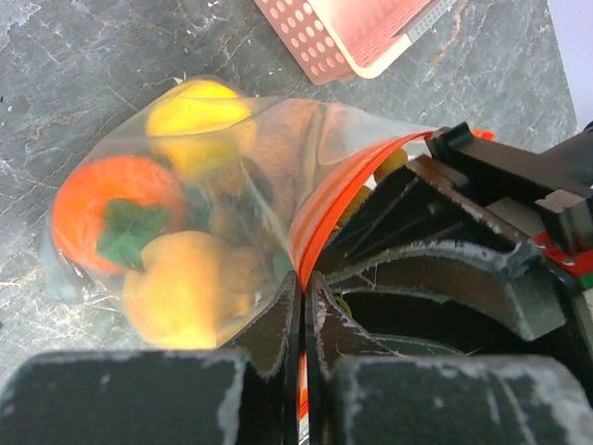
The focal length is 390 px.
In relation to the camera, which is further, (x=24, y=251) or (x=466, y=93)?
(x=466, y=93)

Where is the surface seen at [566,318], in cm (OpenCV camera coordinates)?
(6.3, 2.2, 8.8)

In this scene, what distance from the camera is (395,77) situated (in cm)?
42.6

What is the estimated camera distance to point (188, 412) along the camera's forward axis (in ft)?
0.099

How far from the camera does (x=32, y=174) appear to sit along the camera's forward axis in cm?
29.3

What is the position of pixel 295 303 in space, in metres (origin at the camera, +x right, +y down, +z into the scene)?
(0.000, 0.022, 0.106)

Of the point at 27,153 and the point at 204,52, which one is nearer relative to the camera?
the point at 27,153

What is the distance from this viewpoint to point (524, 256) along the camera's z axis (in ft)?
0.279

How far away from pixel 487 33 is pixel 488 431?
568mm

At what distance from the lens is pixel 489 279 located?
0.090 m

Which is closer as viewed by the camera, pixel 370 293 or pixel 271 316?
pixel 271 316

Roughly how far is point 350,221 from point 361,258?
0.066ft

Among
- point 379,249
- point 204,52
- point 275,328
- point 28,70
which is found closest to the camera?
point 275,328

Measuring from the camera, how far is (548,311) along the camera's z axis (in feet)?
0.284

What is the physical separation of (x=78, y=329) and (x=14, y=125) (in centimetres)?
16.1

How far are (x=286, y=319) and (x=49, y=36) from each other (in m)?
0.310

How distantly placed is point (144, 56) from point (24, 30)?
0.262 feet

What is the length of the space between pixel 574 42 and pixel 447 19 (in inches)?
9.73

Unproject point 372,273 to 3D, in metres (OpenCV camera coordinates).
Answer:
(0.027, 0.018, 0.139)

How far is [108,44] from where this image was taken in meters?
0.306

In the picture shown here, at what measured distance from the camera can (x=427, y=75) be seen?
445 millimetres

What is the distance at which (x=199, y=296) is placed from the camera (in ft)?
0.708

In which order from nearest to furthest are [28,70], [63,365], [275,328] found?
[63,365] < [275,328] < [28,70]
